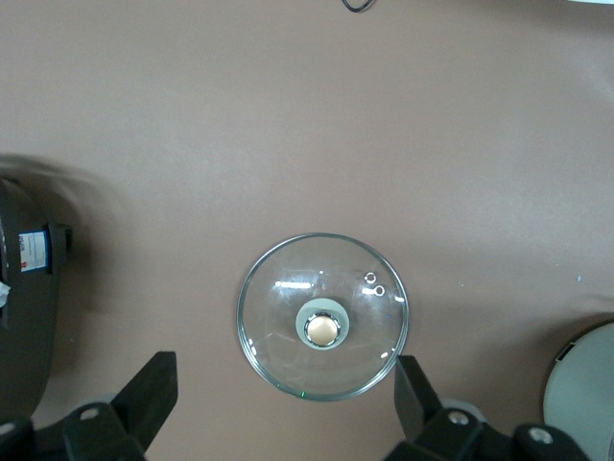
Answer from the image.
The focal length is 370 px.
From the look of it, the spot at (81,376) is 54.5 cm from the camera.
A straight line from the spot at (207,175) to the spot at (76,275) would be 24.2 cm long.
The spot at (502,411) appears at a camera distance of 53.1 cm.
The spot at (386,129) and the spot at (566,322) sit about 37.2 cm from each other.
